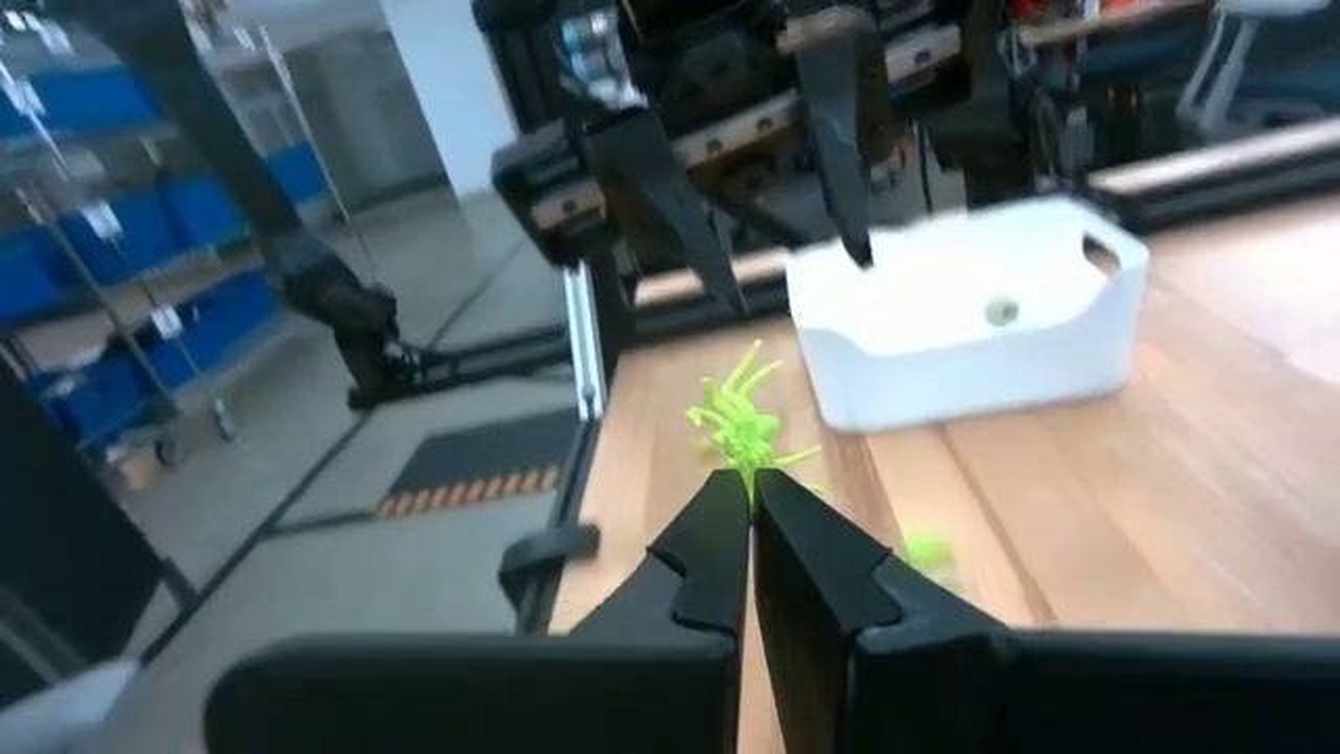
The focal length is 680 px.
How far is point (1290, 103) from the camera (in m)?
1.85
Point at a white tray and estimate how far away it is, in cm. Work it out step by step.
Pixel: (924, 357)
Opposite edges: (800, 340), (1143, 285)
Size in the image = √((1143 - 800)² + (340 - 285)²) = 347 px
Physical size ≈ 18.8 cm
Depth = focal length × physical size / size in the image = 680 × 18.8 / 347 = 36.8 cm
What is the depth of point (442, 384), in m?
0.68
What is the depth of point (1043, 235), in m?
0.47
